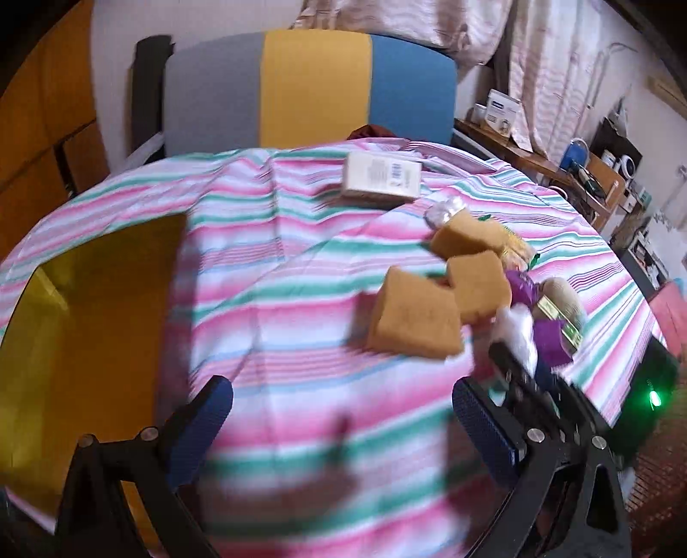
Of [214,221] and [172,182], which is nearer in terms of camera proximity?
[214,221]

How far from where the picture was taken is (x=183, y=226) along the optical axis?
0.659ft

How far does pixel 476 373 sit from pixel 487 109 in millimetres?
1303

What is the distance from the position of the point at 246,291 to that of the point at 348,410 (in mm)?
129

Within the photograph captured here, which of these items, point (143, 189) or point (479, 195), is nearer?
point (143, 189)

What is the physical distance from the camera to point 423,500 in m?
0.129

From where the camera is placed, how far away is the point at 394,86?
70.1cm

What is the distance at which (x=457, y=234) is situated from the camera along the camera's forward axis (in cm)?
25.7

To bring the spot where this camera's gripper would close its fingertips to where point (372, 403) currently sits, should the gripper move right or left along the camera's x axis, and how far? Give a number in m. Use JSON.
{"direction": "right", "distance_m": 0.022}

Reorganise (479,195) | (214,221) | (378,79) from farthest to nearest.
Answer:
1. (378,79)
2. (479,195)
3. (214,221)

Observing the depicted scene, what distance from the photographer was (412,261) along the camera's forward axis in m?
0.270

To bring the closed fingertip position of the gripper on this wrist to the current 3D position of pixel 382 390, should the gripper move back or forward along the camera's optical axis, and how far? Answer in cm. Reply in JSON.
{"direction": "forward", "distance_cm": 5.0}

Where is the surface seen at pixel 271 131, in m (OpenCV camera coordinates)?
(-0.240, -0.583, 0.748)

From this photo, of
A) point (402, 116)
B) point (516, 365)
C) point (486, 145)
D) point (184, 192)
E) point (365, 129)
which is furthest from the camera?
point (486, 145)

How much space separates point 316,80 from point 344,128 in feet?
0.697

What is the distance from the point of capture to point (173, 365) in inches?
5.48

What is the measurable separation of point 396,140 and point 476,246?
1.160 ft

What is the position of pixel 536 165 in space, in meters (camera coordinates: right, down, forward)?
(0.816, -0.568, 0.768)

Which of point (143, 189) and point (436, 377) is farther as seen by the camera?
point (143, 189)

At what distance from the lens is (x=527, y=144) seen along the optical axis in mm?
895

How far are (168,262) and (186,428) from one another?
23.9cm

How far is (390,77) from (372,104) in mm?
137

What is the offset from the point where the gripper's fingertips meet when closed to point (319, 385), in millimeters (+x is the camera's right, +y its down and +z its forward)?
(-15, 25, 48)

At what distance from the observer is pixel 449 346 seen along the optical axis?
18.3 centimetres

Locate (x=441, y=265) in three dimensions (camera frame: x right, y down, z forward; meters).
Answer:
(0.111, -0.039, 0.276)

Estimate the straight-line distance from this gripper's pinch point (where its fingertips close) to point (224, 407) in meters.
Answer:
0.060

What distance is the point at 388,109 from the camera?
2.489 ft
